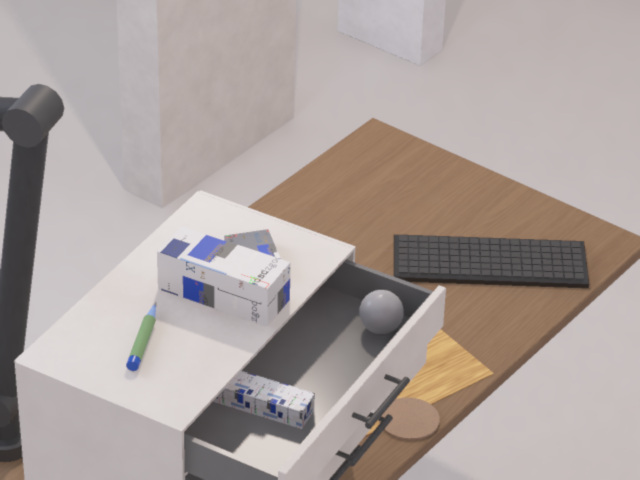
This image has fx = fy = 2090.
> Checking: how far is the box at 224,276 from my camera right now? Say it as you would aloud.
three hundred two centimetres
> Checking: how far is the keyboard at 490,261 from my camera right now? Say it as you would aloud.
three hundred eighty-six centimetres
> Checking: how far is the coaster at 411,419 from my camera right now? Say it as you would aloud.
three hundred fifty-two centimetres
> Checking: how far is the marker at 141,340 from my camera right now? Say it as you would aloud.
two hundred ninety-eight centimetres
> Checking: how far is point 217,7 from my camera right now? Say it as you would aloud.
five hundred thirty-two centimetres
